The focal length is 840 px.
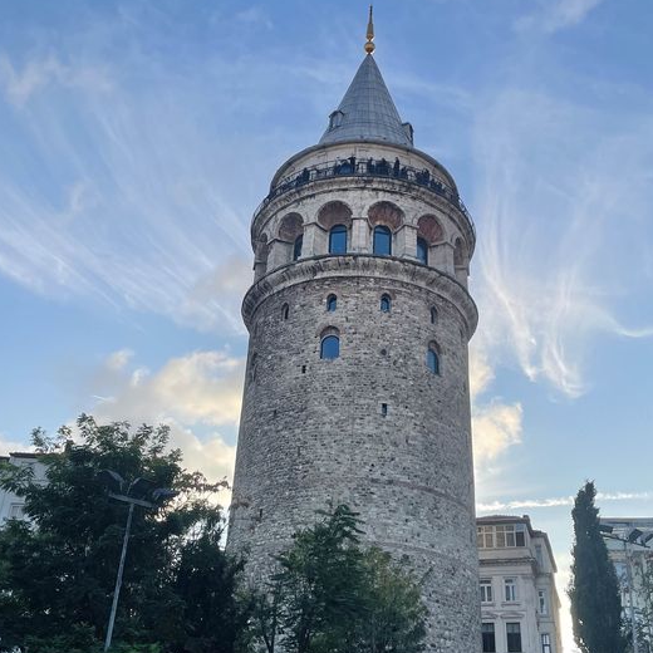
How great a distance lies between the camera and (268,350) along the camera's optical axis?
3056 cm

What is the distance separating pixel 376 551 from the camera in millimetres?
23277

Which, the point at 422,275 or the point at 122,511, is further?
the point at 422,275

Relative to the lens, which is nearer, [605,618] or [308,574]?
[308,574]

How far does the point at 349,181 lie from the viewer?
32423 millimetres

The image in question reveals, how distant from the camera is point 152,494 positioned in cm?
2018

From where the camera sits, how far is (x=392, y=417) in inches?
1106

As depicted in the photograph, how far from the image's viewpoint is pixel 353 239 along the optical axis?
31356mm

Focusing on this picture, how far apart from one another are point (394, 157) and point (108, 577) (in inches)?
807

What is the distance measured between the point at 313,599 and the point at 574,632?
10860mm

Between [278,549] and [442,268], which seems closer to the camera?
[278,549]

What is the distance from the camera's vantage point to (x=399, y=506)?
26.8 m

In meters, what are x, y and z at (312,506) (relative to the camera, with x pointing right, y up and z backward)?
(-0.45, -5.63, -26.55)

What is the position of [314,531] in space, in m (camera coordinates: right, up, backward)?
(-0.31, -5.31, -21.96)

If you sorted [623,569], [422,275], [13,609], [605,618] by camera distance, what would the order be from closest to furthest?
1. [13,609]
2. [605,618]
3. [422,275]
4. [623,569]

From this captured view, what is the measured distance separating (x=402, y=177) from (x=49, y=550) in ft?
63.5

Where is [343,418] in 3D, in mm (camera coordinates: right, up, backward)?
(561, -3031, -27816)

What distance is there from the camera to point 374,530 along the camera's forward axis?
26.1 m

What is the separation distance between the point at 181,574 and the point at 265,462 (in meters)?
7.40

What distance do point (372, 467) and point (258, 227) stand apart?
1258 centimetres

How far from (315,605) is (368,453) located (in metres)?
7.85

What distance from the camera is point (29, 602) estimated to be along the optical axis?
1992cm

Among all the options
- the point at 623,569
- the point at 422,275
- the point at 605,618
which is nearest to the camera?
the point at 605,618
